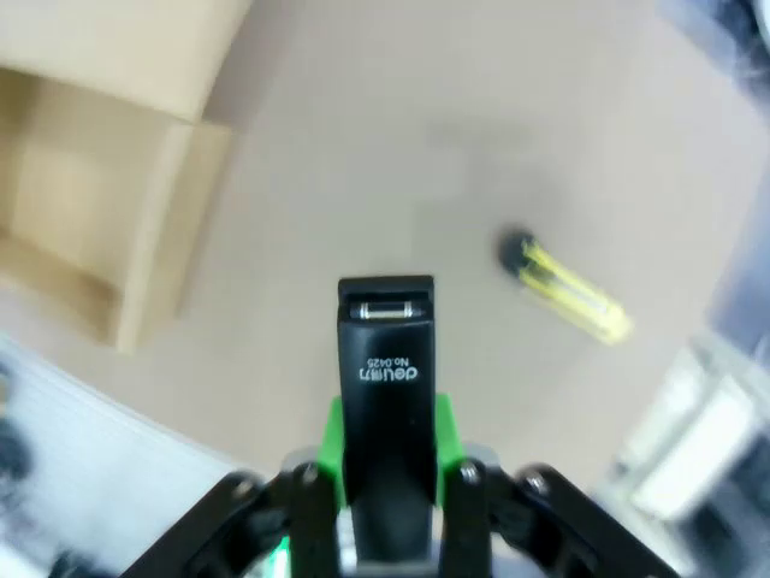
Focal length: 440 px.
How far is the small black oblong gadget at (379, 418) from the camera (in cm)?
12.2
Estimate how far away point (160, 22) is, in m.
0.213
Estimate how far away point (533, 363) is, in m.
0.399
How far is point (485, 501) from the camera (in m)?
0.093
